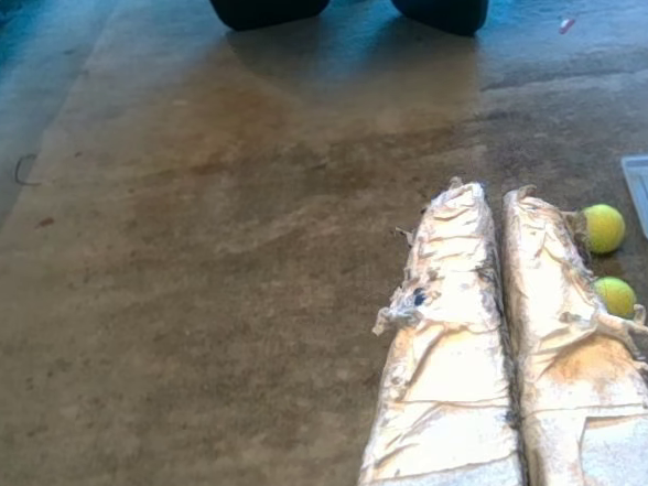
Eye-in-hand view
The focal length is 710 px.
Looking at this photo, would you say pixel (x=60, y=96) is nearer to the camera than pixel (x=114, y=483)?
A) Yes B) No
B
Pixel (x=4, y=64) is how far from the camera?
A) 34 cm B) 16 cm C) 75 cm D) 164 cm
D
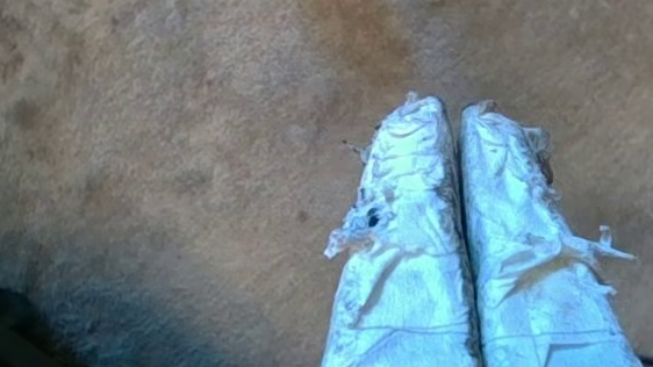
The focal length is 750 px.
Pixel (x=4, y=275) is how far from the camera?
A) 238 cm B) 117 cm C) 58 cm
C
